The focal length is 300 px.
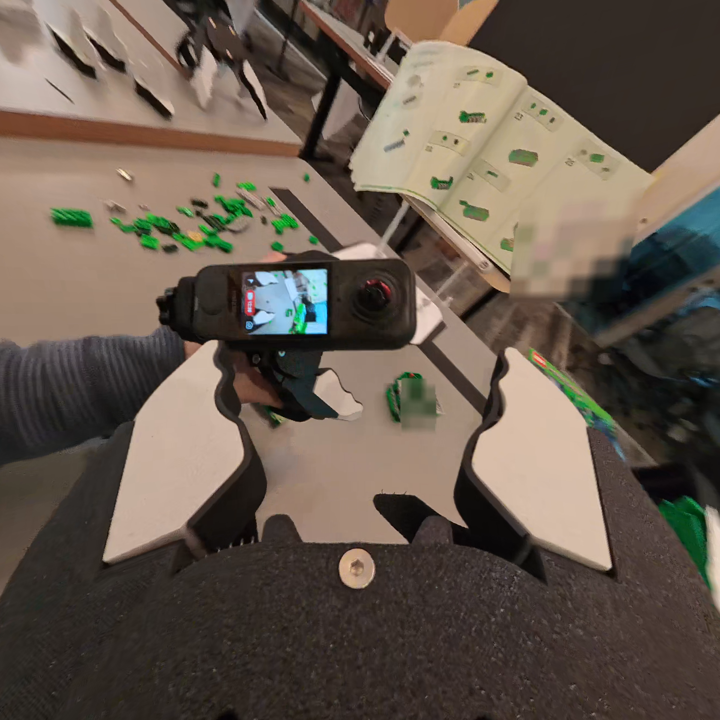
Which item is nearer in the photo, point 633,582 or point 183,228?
point 633,582

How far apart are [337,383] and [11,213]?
38.8 cm

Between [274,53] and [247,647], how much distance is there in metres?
4.848

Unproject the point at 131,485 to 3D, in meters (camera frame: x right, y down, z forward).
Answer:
(-0.050, 0.027, 0.066)

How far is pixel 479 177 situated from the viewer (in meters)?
0.423

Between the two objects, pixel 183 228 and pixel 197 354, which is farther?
pixel 183 228

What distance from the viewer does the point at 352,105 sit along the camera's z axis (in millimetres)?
2274

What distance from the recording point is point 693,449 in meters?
2.518

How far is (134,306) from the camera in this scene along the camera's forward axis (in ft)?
1.060

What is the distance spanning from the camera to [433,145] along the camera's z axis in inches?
15.58

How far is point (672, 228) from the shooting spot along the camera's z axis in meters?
2.842

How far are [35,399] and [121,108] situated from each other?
502 millimetres

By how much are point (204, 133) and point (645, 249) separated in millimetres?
4040

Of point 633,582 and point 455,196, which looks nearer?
point 633,582

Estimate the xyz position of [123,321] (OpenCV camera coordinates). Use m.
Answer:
(-0.242, -0.039, 0.309)

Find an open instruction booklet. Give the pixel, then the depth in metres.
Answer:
(487, 144), 0.410 metres

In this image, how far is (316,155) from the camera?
93.10 inches

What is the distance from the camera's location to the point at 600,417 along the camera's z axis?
1.895 feet
